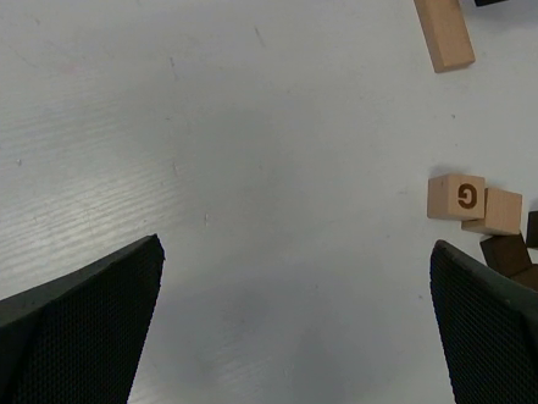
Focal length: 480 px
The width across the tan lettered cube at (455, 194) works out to 3.8 centimeters.
